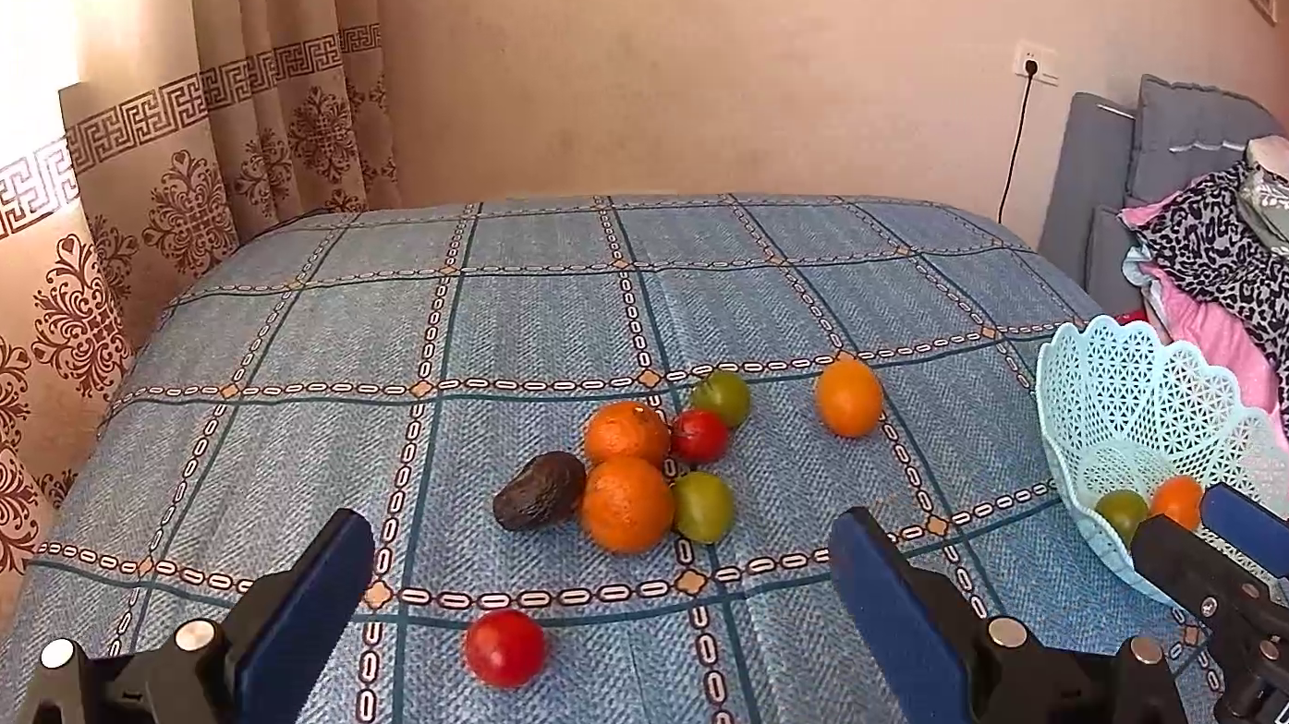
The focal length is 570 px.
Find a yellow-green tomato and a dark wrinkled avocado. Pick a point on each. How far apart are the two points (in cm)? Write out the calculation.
Yellow-green tomato: pixel (702, 506), depth ≈ 22.6 cm
Dark wrinkled avocado: pixel (541, 490), depth ≈ 21.6 cm
Difference across the image ≈ 6.6 cm
Depth difference = 22.6 - 21.6 = 1.0 cm
Total distance = sqrt(difference across the image^2 + depth difference^2) = sqrt(6.6^2 + 1.0^2) = 6.7 cm
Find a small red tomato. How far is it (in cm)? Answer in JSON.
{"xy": [700, 435], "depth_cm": 26.1}
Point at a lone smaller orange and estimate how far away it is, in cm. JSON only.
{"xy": [850, 398], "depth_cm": 26.7}
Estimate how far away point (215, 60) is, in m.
0.442
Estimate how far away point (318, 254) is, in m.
0.444
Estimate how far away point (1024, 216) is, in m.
1.229
